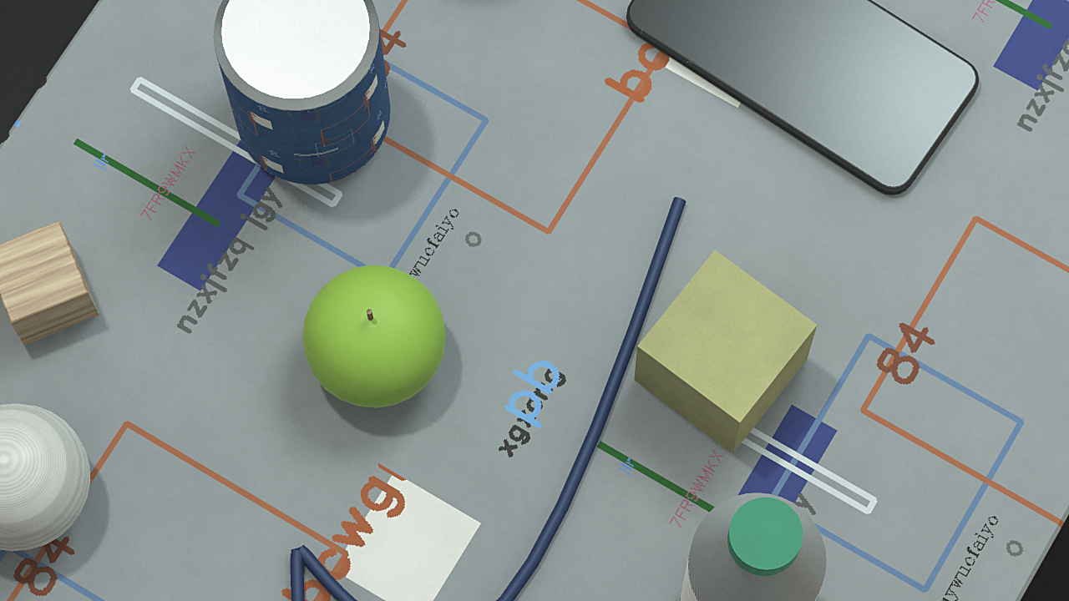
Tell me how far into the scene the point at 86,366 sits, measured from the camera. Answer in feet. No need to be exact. 5 feet
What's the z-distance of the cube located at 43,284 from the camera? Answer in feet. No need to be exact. 5 feet
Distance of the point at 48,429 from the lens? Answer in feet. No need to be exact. 5 feet
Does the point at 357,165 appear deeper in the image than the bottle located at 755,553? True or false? true
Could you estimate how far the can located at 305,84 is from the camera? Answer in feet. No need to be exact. 5 feet
